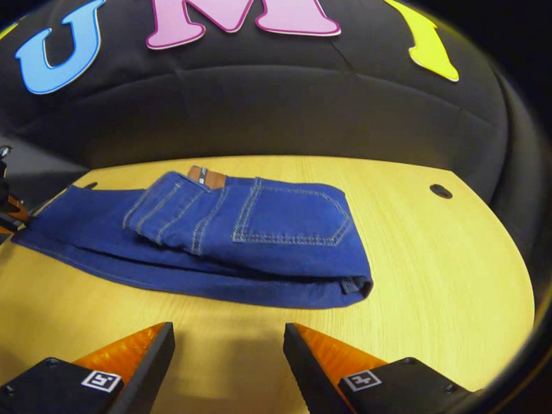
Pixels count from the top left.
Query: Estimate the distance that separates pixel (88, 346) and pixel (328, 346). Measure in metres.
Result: 0.231 m
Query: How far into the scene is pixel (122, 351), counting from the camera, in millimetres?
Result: The depth is 74 mm.
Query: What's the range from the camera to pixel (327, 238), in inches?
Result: Its depth is about 8.7 in.
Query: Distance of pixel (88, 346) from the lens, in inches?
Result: It's roughly 5.0 in from the lens.
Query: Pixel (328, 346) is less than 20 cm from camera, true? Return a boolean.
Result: True
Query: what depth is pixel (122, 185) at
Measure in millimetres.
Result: I'd say 439 mm.
